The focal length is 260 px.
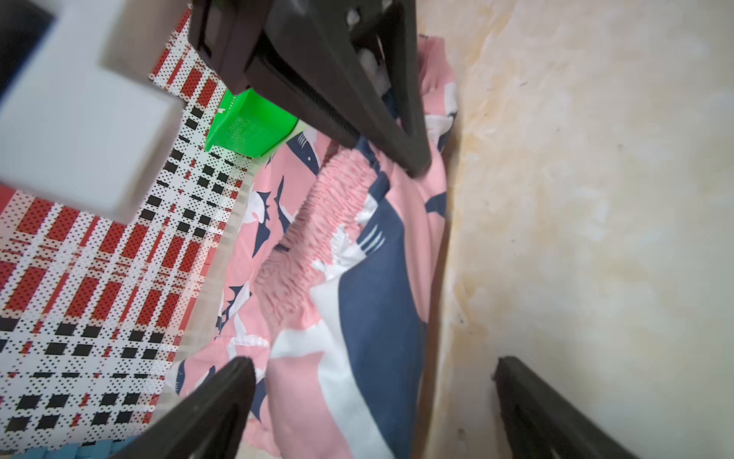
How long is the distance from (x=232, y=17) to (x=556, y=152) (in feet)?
0.509

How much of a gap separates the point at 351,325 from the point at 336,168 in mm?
63

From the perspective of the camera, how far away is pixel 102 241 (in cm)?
50.7

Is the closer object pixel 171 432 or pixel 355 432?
pixel 171 432

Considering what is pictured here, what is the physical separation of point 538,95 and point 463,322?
0.128m

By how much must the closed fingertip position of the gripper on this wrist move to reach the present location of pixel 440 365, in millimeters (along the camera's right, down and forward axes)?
(37, 18, 40)

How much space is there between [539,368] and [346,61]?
0.136 m

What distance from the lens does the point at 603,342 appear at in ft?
0.315

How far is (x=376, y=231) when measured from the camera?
101 millimetres

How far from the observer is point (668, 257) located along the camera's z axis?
9.2 centimetres

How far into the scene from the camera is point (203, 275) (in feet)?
2.029

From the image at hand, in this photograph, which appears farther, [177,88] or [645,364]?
[177,88]

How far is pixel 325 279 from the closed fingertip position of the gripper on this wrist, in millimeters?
38

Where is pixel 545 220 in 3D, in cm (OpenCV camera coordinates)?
(8.4, -0.3, 12.4)

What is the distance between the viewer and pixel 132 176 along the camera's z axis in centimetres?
6.2

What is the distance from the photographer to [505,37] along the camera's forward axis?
18.2cm

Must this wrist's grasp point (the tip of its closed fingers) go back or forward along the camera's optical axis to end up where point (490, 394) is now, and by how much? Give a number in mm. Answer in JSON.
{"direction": "forward", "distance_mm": 20}

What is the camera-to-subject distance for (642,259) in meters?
0.096

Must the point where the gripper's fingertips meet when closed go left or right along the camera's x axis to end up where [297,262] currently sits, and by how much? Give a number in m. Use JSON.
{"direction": "left", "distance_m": 0.033}

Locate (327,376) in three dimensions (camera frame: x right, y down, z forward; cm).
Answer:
(-1.4, 4.5, 8.3)

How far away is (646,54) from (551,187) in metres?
0.069

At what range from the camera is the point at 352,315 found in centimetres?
8.7

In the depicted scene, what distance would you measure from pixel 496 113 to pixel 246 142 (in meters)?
0.486

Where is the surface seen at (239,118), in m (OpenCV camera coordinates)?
(-0.218, -0.169, 0.429)

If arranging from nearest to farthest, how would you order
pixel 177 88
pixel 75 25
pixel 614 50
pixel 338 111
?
pixel 75 25 < pixel 338 111 < pixel 614 50 < pixel 177 88

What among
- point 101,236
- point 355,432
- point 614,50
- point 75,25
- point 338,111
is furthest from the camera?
point 101,236

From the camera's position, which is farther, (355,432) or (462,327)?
(462,327)
